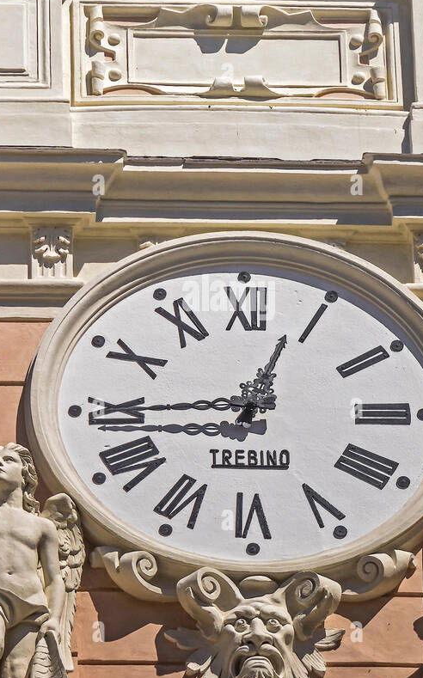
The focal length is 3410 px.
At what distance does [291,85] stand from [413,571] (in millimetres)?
2521

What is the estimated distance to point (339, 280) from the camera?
1529 centimetres

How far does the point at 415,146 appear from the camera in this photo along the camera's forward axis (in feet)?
51.0

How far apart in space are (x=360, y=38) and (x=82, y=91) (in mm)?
1340

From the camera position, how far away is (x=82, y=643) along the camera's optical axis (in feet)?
47.3

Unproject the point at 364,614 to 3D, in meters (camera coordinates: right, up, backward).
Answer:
(0.66, -1.18, -14.58)

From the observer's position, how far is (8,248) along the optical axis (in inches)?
601

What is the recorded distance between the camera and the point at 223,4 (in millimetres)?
15960

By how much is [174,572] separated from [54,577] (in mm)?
547

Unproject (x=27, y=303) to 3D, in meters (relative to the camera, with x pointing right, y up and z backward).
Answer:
(-0.81, 0.16, -15.13)

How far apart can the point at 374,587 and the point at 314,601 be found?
11.3 inches

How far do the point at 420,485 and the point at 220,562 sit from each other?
95cm

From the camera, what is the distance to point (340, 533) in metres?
14.7

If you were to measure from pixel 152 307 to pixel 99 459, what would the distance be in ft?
2.65

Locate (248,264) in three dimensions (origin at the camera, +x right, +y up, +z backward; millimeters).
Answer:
(164, 336, -15327)

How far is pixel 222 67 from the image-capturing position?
624 inches

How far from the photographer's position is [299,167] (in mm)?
15428

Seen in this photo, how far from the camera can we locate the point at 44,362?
14902mm
